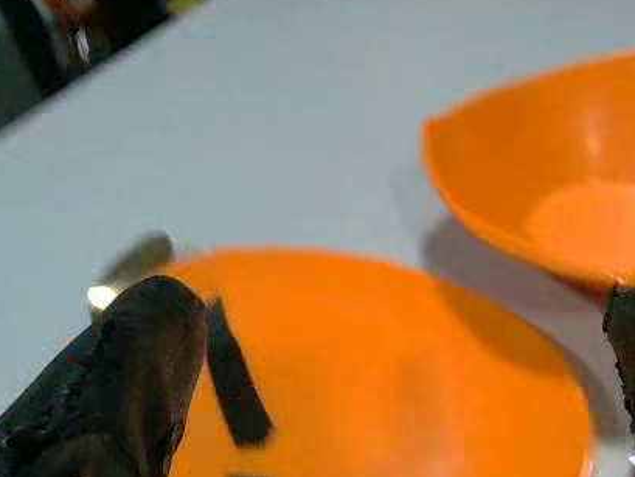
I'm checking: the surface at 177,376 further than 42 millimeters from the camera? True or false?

True.

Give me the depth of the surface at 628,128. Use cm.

33.4

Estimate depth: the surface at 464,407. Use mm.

243

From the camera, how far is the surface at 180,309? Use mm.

96

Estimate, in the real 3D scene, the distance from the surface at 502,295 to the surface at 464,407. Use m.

0.066

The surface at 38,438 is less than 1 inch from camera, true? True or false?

False.

